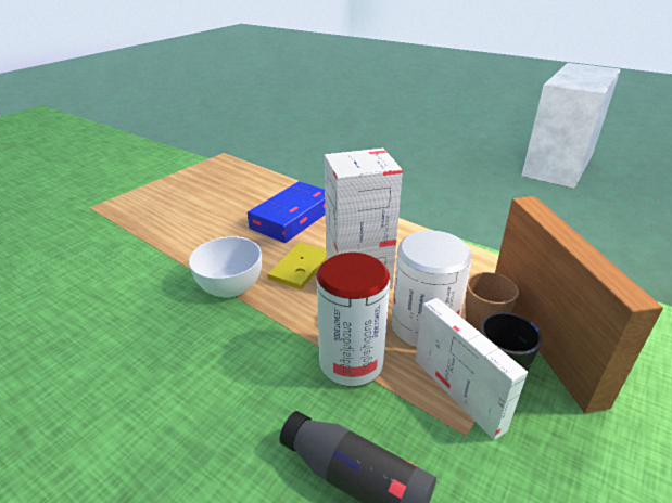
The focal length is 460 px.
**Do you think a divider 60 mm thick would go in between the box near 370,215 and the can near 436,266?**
nope

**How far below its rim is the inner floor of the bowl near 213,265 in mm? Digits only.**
40

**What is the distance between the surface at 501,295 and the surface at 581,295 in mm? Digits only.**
115

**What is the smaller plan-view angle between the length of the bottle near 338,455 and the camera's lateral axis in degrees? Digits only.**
31

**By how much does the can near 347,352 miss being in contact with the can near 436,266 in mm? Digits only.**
29

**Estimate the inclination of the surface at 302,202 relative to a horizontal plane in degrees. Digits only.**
0

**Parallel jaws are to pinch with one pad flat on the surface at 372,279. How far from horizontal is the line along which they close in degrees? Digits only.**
90

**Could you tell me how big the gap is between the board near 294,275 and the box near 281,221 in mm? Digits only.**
21

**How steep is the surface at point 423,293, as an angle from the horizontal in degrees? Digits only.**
90

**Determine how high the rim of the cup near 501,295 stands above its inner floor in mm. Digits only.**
51

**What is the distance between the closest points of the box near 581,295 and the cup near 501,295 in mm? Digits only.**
11

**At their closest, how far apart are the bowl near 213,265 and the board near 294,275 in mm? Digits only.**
12

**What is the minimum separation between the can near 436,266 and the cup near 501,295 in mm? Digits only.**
6

